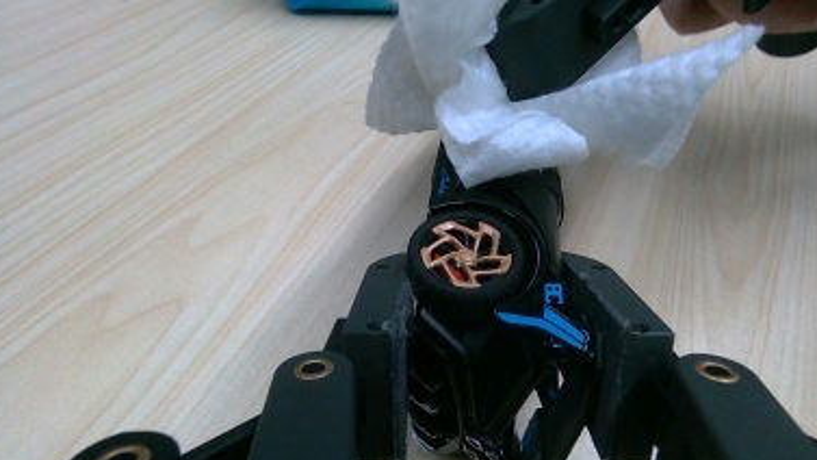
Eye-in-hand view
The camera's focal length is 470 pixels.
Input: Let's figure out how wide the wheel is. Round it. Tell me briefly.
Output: The wheel: about 2 cm.
